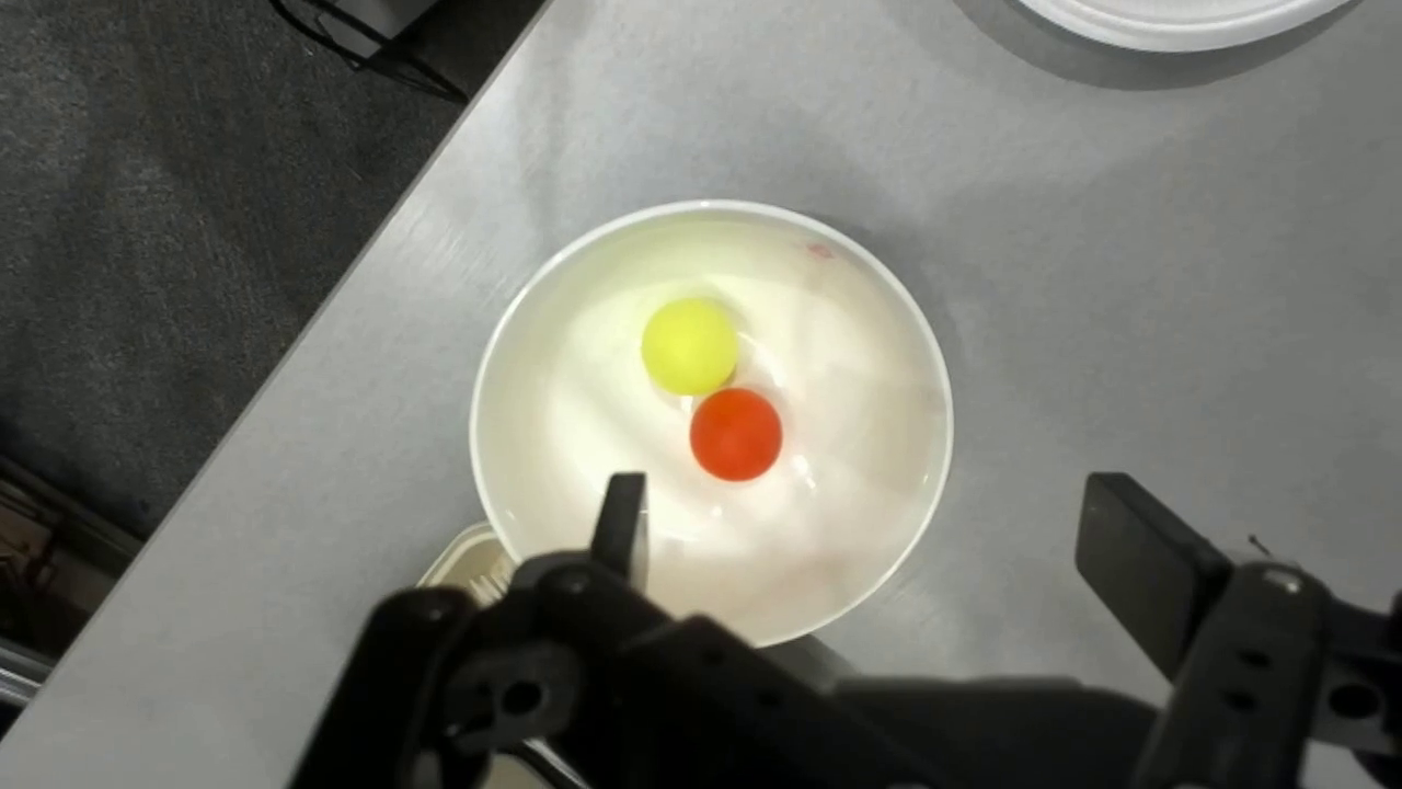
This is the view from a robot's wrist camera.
Q: Can you estimate how wide the orange-red ball located at (736, 433) actually is? Answer in a sentence.
A: A gripper closing on the orange-red ball located at (736, 433) needs an opening of about 3.8 centimetres.
Q: Compute the depth of the white bowl located at (865, 415) in camera coordinates. Answer in a sentence.
A: In this image, the depth of the white bowl located at (865, 415) is roughly 33.3 centimetres.
Q: Is the yellow ball located at (690, 347) more than 5 centimetres wide, edge to edge? (Y/N)
A: N
